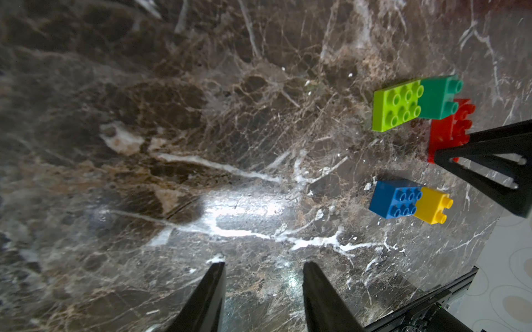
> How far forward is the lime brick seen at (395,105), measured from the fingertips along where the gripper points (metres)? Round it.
0.10
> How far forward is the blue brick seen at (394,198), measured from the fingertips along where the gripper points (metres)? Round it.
0.09
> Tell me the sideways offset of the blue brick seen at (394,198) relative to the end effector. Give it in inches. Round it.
5 right
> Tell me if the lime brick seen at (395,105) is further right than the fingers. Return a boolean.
true
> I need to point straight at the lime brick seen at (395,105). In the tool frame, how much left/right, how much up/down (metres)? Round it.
0.11 right, 0.06 up
